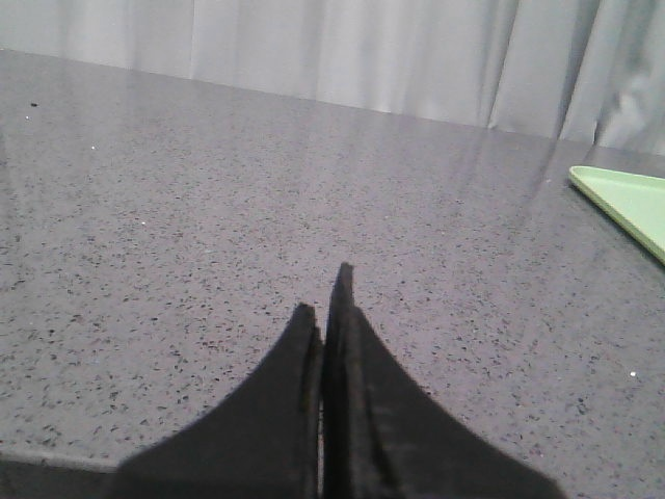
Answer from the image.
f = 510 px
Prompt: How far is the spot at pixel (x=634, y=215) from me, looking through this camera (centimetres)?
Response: 48.4

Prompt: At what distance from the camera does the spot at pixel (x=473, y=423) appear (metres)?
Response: 0.222

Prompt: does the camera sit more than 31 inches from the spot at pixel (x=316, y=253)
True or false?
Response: false

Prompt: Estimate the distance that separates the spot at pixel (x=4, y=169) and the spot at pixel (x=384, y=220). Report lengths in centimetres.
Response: 28.0

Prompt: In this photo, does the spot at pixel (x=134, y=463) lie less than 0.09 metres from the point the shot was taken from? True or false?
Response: true

